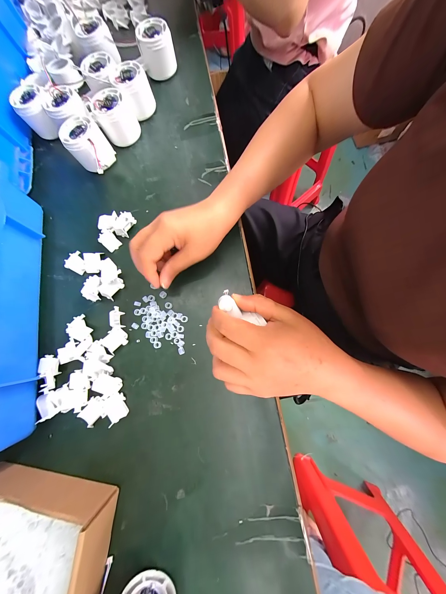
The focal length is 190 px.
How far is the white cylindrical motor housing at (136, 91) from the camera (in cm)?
32.3
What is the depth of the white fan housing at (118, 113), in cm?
31.2
